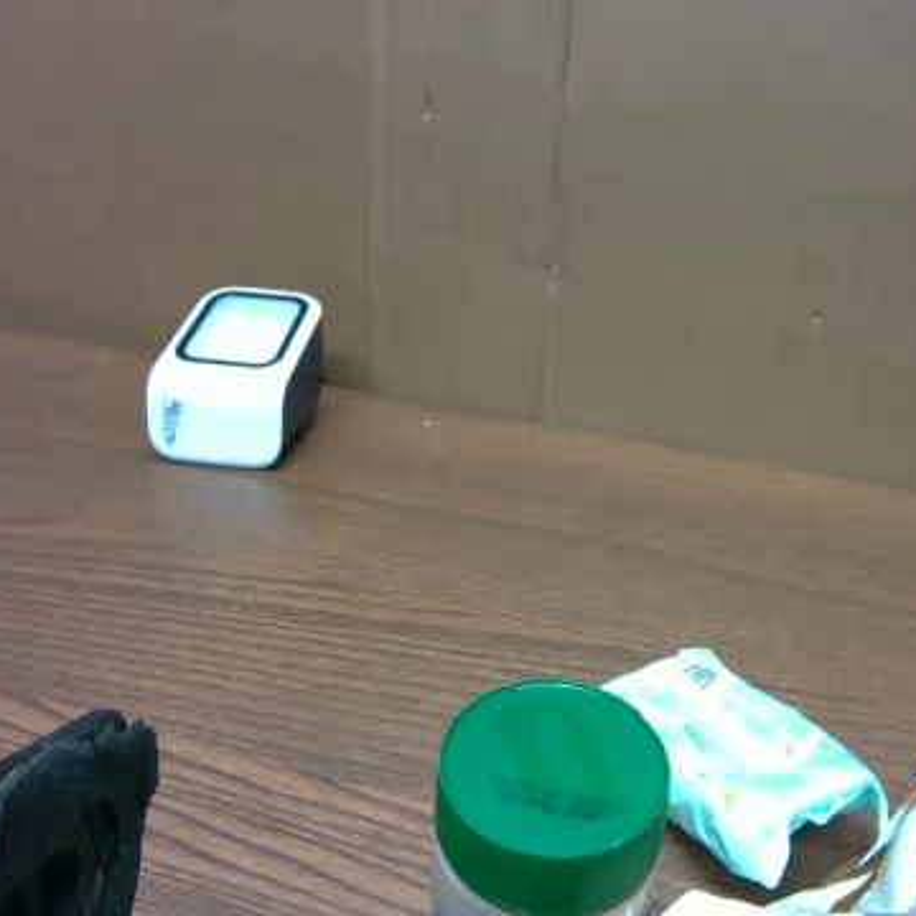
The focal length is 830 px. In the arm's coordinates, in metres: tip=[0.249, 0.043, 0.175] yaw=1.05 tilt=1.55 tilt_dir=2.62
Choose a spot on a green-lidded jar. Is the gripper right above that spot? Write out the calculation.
Green-lidded jar: at (555, 762)
Where the gripper would land: below the picture
Offset right in the picture ≈ 0.002 m
Offset up in the picture ≈ 0.098 m
Picture right, in the arm's axes = (cos(yaw), sin(yaw)) = (cos(1.05), sin(1.05)) = (0.498, 0.867)
Picture up, in the arm's axes = (-sin(yaw), cos(yaw)) = (-0.867, 0.498)
Move = offset right · picture right + offset up · picture up = 0.002 · (0.498, 0.867) + 0.098 · (-0.867, 0.498) = (-0.084, 0.051) m
Goal = tip + move = (0.249, 0.043) + (-0.084, 0.051) = (0.165, 0.094) m
Distance to move = √((-0.084)² + 0.051²) = 0.098 m
Lined up (within 0.02 m)? 0.098 ≥ 0.02, so no
